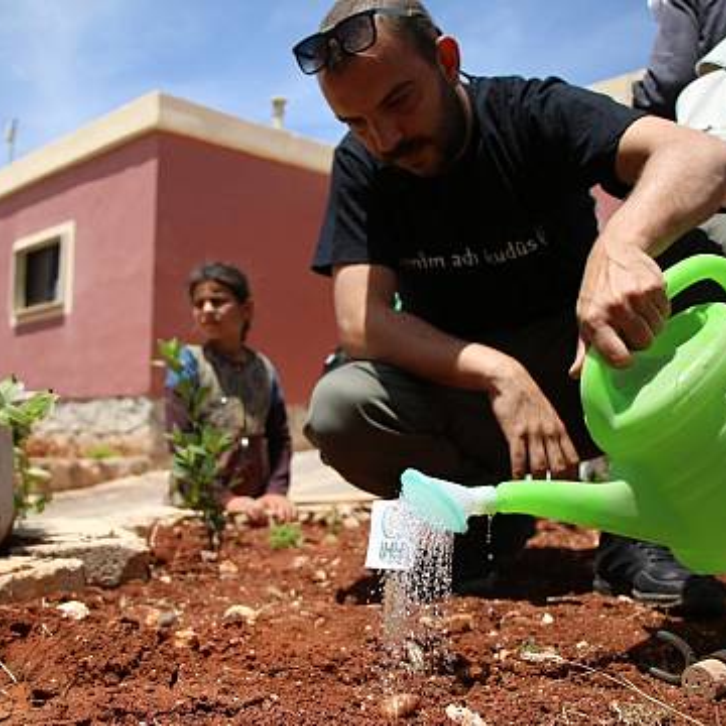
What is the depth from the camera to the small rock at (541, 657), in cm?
123.1
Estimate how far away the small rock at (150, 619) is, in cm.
156.1
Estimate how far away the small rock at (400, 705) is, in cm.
104.2
